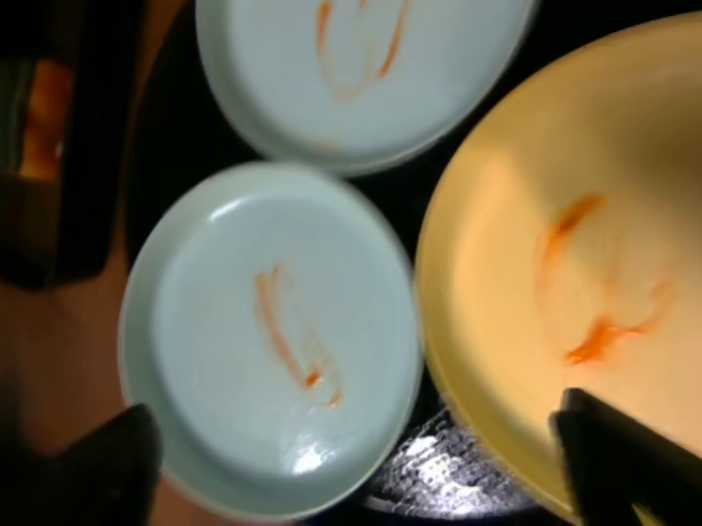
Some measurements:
3D distance between point (170, 345) and point (337, 425): 120 mm
distance from camera to point (337, 425): 254 mm
point (170, 345) depth value: 297 mm
spatial distance point (136, 48) to point (496, 447): 342 mm
far object point (136, 48) vs point (144, 409): point (136, 48)
far object point (661, 44) vs point (496, 447): point (496, 447)
